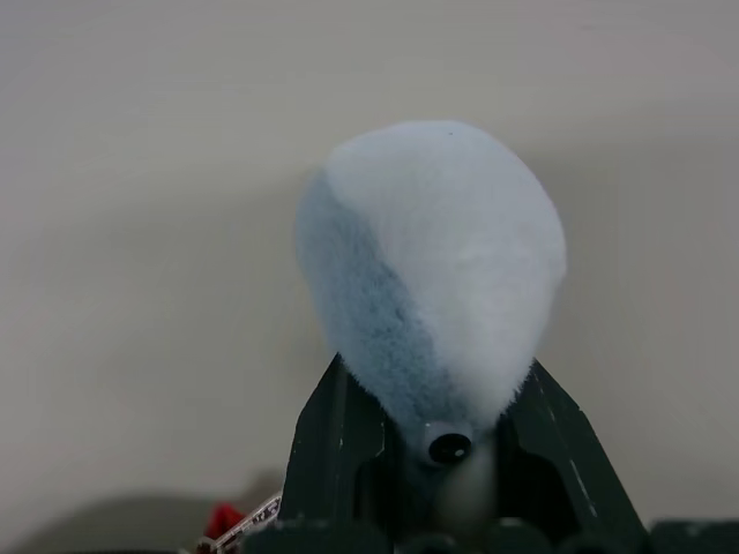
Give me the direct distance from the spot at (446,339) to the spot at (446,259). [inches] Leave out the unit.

0.5

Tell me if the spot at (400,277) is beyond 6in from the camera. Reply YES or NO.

NO.

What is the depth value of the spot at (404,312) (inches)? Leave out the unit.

2.5

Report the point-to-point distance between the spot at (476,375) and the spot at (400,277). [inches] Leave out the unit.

0.7

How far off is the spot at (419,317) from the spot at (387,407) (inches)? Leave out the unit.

0.6

